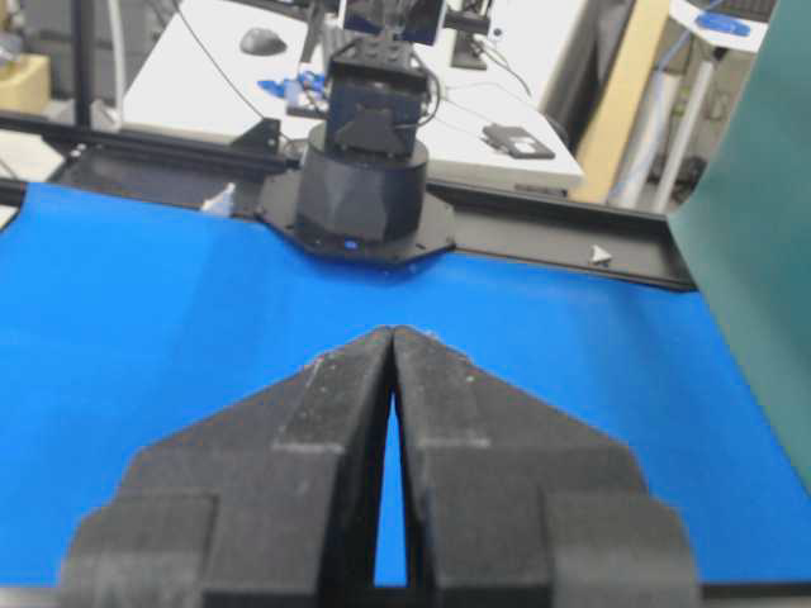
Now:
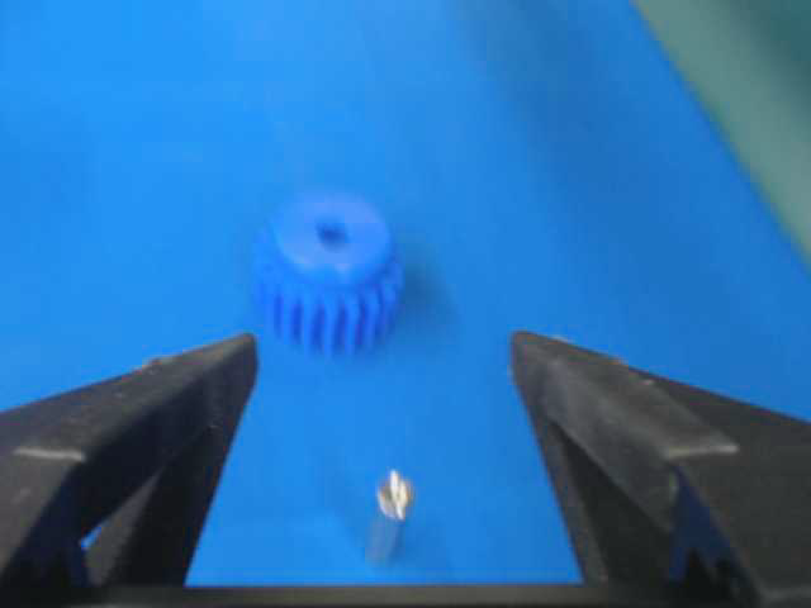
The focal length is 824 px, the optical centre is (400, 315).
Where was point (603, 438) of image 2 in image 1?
on the gripper
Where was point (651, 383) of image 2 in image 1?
on the gripper
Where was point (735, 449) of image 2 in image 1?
on the gripper
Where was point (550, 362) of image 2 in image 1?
on the gripper
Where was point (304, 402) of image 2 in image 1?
out of view
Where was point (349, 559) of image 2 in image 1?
out of view
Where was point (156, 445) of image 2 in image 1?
on the gripper
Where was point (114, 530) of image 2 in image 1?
on the gripper
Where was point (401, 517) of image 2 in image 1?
out of view
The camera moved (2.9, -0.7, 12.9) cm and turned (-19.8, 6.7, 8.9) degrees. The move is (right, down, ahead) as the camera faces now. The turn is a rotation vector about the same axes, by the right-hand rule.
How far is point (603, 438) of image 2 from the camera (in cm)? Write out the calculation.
Same point in image 1: it moves with the camera, so can't triangulate
Depth: about 10.2 cm
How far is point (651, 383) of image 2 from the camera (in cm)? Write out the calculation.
Same point in image 1: it moves with the camera, so can't triangulate
Depth: about 10.4 cm
